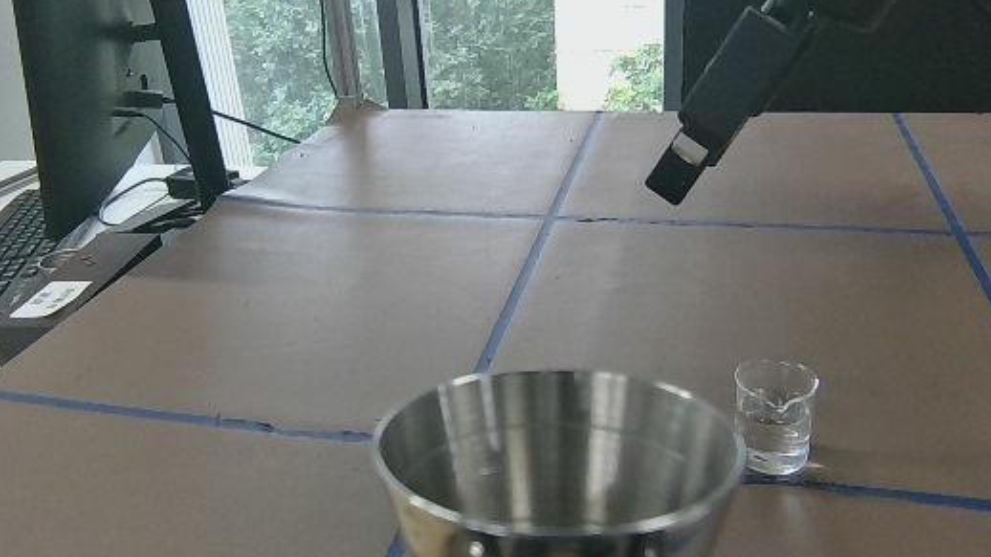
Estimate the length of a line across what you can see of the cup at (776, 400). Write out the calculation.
Actual size ≈ 7.1 cm
Edge pixels: (776, 362), (776, 473)
Size in pixels = 473 − 362 = 111 px
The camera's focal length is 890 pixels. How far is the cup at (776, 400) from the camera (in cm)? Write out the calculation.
Distance = focal length × actual size ÷ size in pixels = 890 × 7.1 ÷ 111 = 56.9 cm
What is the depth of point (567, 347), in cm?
72.1
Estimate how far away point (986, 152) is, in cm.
105.0
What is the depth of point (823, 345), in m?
0.699
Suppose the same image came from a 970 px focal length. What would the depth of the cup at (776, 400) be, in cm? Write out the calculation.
Distance = focal length × actual size ÷ size in pixels = 970 × 7.1 ÷ 111 = 62.0 cm
